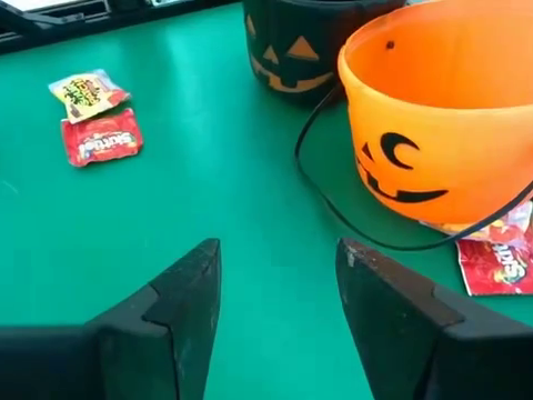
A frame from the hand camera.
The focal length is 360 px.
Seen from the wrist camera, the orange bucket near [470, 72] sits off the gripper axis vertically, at 1.9 in up.
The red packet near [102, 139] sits 13.4 in from the gripper's fingertips.
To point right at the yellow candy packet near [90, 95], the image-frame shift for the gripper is up.
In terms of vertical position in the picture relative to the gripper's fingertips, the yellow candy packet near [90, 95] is further up.
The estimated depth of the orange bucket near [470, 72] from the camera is 12.6 in.
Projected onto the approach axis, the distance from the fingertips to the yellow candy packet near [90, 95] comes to 13.4 in.
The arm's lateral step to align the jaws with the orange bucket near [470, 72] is 7.6 in right.
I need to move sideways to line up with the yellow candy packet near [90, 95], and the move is 7.5 in left.
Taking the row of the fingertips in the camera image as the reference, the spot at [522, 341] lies below it.
